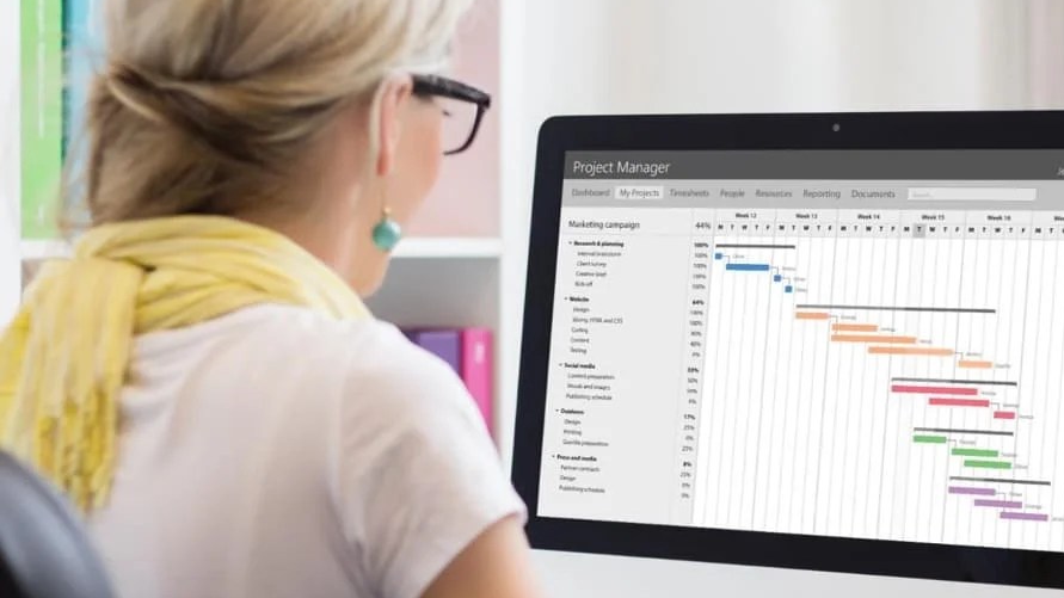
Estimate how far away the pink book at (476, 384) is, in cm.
339.2
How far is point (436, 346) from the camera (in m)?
3.37
